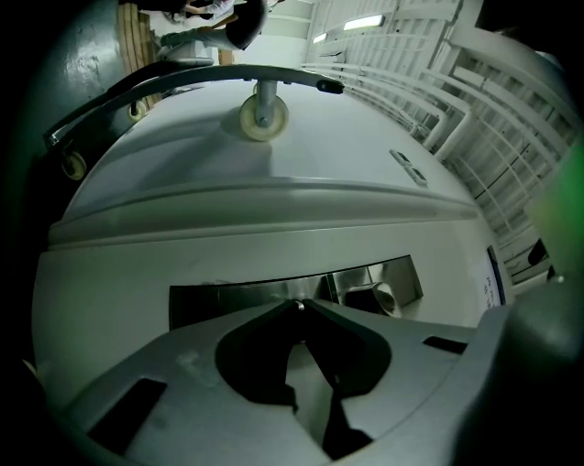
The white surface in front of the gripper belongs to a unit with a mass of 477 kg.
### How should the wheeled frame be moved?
Roll it slowly and steadily.

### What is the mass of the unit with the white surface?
The unit has a mass of 477 kg.

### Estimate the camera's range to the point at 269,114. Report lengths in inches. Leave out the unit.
10.4

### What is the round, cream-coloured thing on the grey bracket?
It is a caster wheel.

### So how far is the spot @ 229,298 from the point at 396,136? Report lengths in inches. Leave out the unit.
43.3

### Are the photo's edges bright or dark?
Dark

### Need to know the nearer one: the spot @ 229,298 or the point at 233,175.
spot @ 229,298

